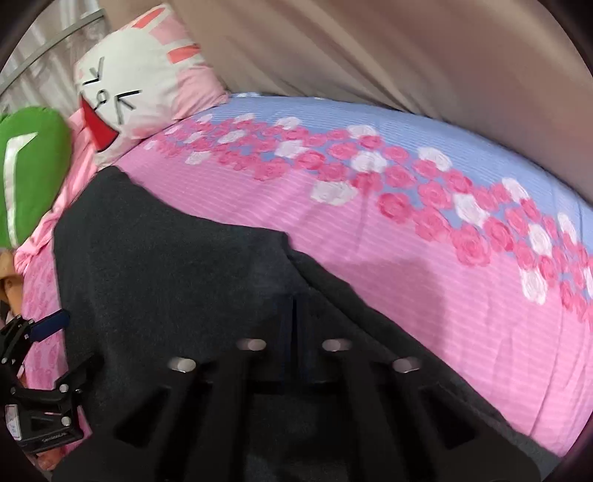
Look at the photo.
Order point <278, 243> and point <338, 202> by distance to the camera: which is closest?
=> Point <278, 243>
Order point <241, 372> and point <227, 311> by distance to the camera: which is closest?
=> Point <241, 372>
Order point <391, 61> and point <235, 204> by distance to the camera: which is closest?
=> Point <235, 204>
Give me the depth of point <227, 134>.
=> 0.282 m
